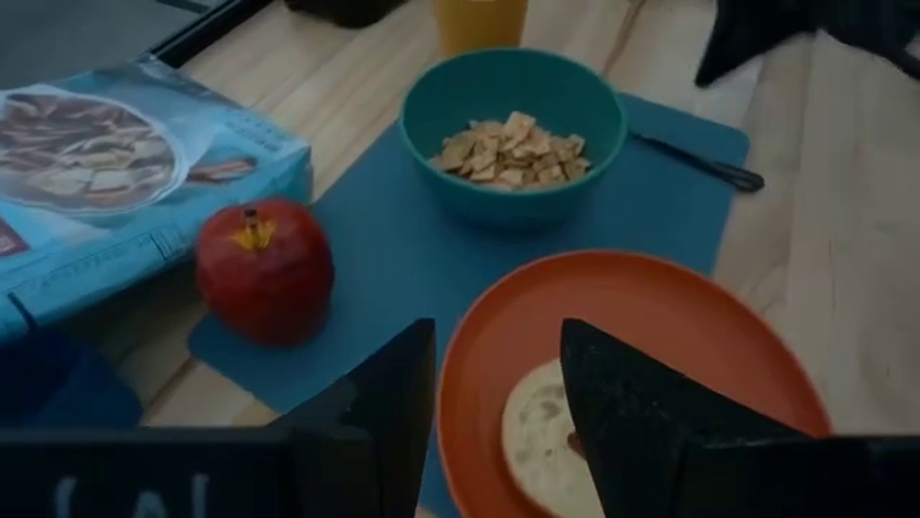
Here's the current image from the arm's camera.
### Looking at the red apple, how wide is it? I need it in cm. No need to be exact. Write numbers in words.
Seven centimetres

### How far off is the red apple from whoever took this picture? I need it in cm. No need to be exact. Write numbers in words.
Twenty-three centimetres

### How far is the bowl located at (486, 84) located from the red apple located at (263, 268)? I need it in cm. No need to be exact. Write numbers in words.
Twenty-three centimetres

